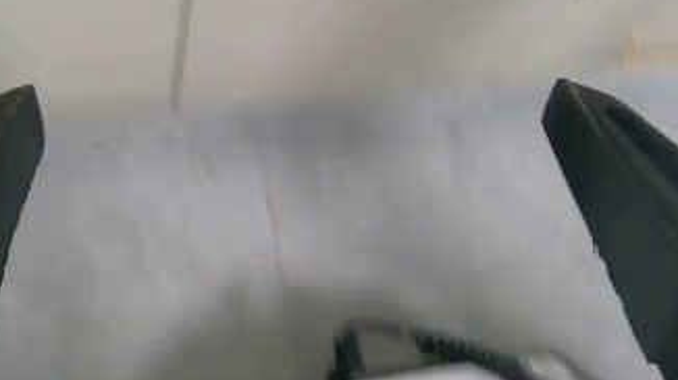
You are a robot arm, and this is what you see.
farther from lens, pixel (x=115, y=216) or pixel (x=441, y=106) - Pixel (x=441, y=106)
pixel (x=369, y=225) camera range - 92.2 cm
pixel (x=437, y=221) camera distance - 95.3 cm
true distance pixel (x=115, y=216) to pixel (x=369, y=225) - 33.3 cm
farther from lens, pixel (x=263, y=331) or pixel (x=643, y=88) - Pixel (x=643, y=88)
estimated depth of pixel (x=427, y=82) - 89.5 cm
